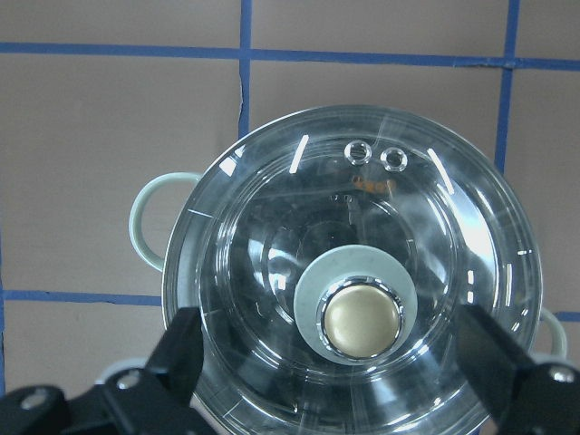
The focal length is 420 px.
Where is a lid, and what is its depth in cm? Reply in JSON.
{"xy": [311, 303], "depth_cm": 23.0}
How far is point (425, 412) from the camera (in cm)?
28.7
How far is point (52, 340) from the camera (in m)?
0.419
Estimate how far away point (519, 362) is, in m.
0.107
